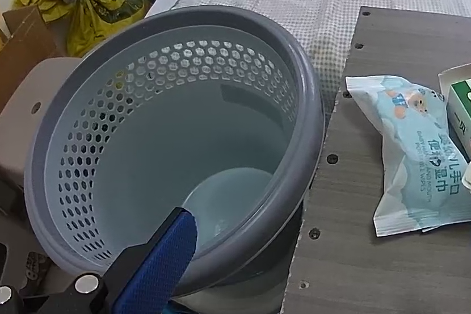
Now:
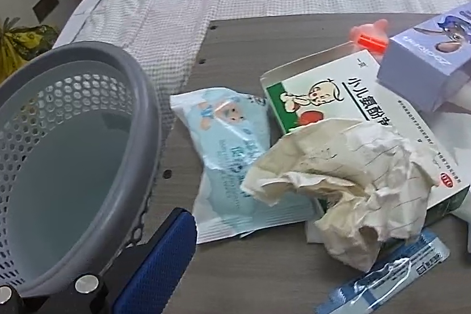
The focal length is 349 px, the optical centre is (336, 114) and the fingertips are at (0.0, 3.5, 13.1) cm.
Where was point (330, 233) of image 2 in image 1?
out of view
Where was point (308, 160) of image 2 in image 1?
out of view
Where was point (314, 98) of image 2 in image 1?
out of view
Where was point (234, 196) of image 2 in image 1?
[428, 190]
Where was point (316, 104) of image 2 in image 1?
out of view
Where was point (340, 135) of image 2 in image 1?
out of view
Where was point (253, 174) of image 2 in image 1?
out of view
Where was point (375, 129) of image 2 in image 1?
out of view
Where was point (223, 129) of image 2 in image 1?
[418, 120]
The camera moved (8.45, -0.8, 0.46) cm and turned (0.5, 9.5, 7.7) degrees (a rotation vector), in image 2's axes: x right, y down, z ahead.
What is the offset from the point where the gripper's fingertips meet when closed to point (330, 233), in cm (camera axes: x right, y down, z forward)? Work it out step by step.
Match in image 1: out of view, so can't triangulate
Depth by eye ≈ 14.2 cm
Right of the camera ≈ -0.2 cm
Down from the camera ≈ 5.1 cm
Offset = (right, down, depth) - fingertips = (-0.2, 5.1, 14.2) - (0.0, 3.5, 13.1) = (-0.2, 1.6, 1.1) cm
If I closed now, would that point be between the fingertips? no
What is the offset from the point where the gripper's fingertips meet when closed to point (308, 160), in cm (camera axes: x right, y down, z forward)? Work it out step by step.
Match in image 1: out of view, so can't triangulate
Depth by eye ≈ 16.0 cm
Right of the camera = (x - centre x) × depth / focal length = (308 - 336) × 16.0 / 349 = -1.3 cm
Down from the camera = (y - centre y) × depth / focal length = (160 - 114) × 16.0 / 349 = 2.1 cm
Offset = (right, down, depth) - fingertips = (-1.3, 2.1, 16.0) - (0.0, 3.5, 13.1) = (-1.3, -1.4, 2.9) cm
If I closed now, would that point be between the fingertips? no
